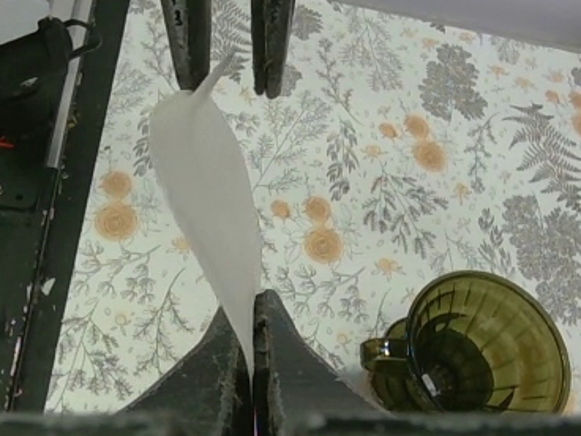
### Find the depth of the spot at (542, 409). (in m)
0.371 meters

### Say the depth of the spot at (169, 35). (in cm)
10.8 centimeters

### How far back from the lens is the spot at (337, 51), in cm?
75.2 centimeters

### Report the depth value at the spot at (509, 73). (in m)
0.811 meters

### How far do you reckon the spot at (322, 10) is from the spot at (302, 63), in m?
0.098 meters

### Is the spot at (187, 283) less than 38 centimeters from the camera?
no

